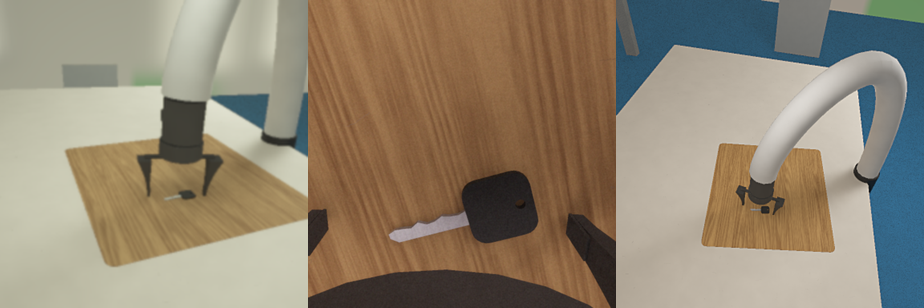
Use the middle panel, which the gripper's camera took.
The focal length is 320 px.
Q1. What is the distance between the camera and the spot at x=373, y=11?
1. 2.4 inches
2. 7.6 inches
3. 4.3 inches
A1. 3. 4.3 inches

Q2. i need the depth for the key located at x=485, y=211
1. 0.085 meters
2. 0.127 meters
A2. 2. 0.127 meters

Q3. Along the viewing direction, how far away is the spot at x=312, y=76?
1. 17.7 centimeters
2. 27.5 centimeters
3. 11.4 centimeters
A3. 3. 11.4 centimeters

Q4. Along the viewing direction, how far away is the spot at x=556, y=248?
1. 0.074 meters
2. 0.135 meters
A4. 2. 0.135 meters

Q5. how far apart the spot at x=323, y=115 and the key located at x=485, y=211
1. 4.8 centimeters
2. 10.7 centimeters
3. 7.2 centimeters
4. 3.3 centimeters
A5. 3. 7.2 centimeters

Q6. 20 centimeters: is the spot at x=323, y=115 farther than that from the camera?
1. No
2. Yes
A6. 1. No

